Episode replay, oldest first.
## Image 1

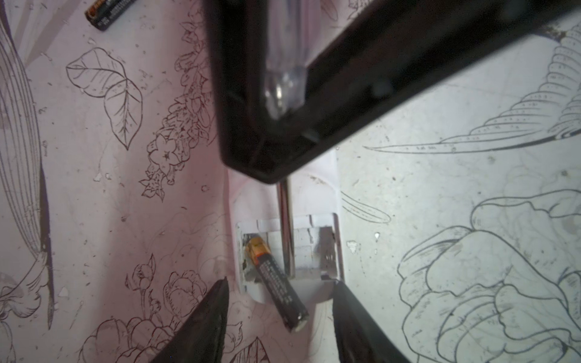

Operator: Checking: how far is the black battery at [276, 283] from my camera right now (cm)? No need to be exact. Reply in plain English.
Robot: Maybe 9 centimeters.
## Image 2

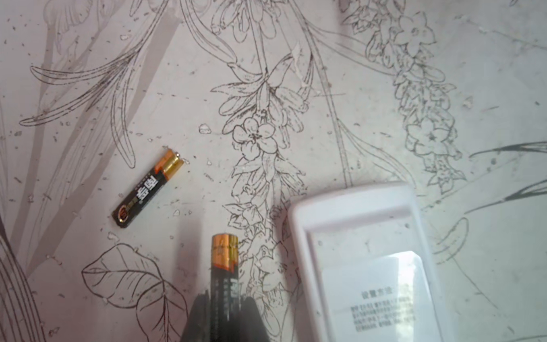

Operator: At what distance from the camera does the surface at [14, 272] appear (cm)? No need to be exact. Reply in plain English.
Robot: 12 centimeters or so.
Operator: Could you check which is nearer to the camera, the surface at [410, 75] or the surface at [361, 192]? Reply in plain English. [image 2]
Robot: The surface at [361, 192] is nearer the lens.
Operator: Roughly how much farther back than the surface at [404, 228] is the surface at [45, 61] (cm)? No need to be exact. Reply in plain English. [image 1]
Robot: I'd say 2 centimeters.
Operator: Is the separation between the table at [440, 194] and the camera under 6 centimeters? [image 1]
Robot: No
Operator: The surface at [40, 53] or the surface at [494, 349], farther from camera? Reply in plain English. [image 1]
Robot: I'd go with the surface at [40, 53].
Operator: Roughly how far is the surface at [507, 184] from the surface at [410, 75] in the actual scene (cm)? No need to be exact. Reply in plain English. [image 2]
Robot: Approximately 6 centimeters.
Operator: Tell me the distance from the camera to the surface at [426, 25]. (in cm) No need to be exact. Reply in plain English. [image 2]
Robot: The camera is 15 centimeters from the surface at [426, 25].
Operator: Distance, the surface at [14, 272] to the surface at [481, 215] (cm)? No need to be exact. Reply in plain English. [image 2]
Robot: Best guess: 23 centimeters.
